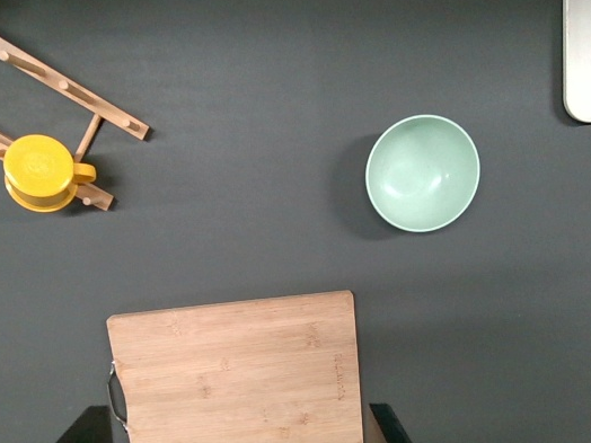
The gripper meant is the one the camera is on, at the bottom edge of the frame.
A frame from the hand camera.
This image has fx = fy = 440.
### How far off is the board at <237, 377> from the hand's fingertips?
0.45 m.

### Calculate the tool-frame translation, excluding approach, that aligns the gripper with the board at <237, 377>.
0.03 m to the left and 0.13 m down.

